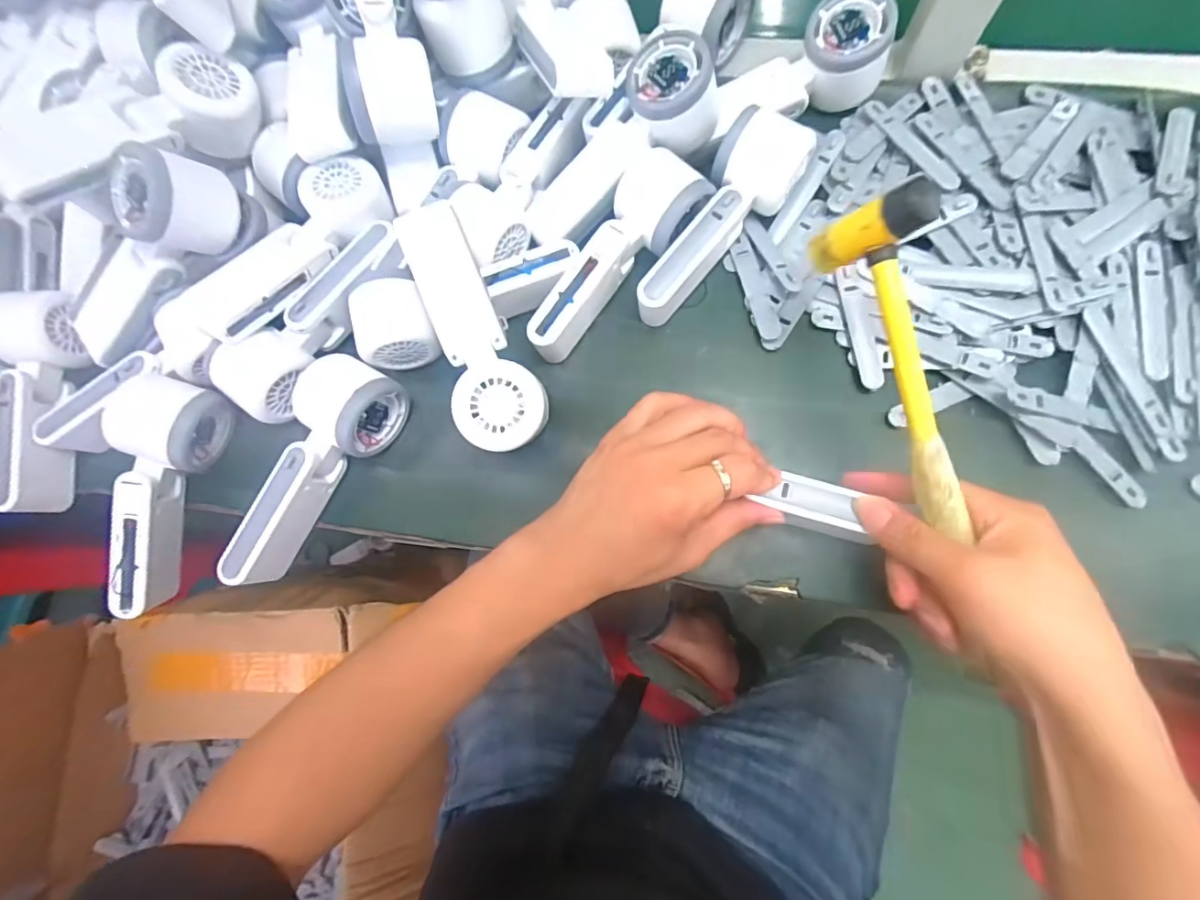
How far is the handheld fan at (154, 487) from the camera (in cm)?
36.6
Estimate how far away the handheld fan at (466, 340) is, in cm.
33.9
